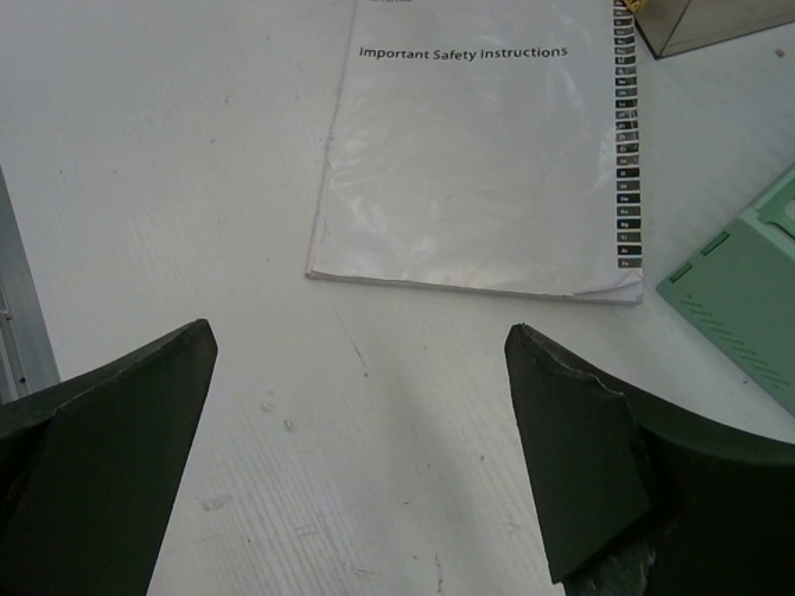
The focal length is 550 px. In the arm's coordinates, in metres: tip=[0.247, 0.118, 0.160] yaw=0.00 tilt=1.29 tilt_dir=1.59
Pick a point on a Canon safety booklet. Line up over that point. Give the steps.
Canon safety booklet: pixel (479, 144)
Where the gripper would land: (385, 417)
Offset right in the picture ≈ 0.056 m
Offset up in the picture ≈ 0.159 m
Picture right, in the arm's axes = (cos(yaw), sin(yaw)) = (cos(0.00), sin(0.00)) = (1.000, 0.000)
Picture up, in the arm's axes = (-sin(yaw), cos(yaw)) = (0.000, 1.000)
Move = offset right × picture right + offset up × picture up = 0.056 × (1.000, 0.000) + 0.159 × (0.000, 1.000) = (0.056, 0.159) m
Target = tip + move = (0.247, 0.118) + (0.056, 0.159) = (0.303, 0.277) m
Length of the move = √(0.056² + 0.159²) = 0.169 m
Lined up to begin with (within 0.02 m)? 0.169 ≥ 0.02, so no
